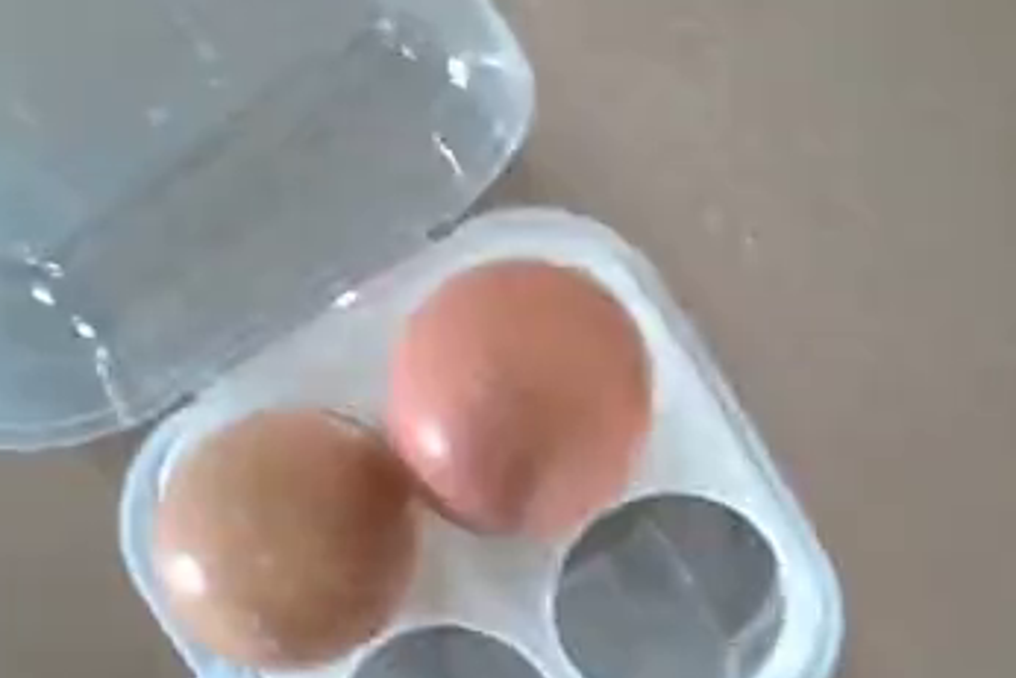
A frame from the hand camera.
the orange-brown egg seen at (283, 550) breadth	0.04 metres
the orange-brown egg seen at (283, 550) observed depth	0.17 metres
